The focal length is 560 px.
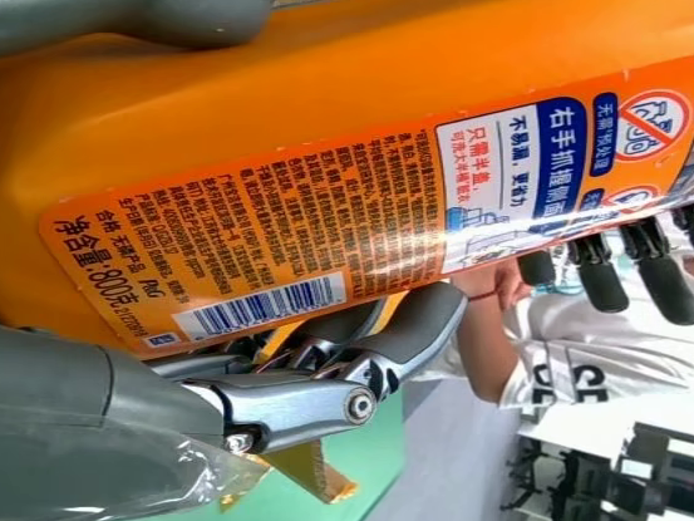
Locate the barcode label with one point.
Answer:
(269, 306)

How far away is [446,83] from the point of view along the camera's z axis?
116 mm

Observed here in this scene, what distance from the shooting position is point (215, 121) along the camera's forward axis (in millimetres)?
107

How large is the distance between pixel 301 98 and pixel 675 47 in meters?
0.08

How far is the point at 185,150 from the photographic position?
0.11m

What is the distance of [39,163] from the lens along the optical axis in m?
0.10

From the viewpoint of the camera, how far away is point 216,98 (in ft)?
0.35

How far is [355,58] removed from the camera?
112mm

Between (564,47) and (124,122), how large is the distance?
0.298 feet

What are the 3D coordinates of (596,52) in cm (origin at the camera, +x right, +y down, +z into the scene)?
(5.3, -4.4, 12.1)

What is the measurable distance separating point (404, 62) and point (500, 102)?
2.2 cm

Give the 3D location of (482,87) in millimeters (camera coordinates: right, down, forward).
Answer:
(28, -36, 118)

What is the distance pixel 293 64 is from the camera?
0.11 metres

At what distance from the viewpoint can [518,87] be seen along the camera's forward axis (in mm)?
119
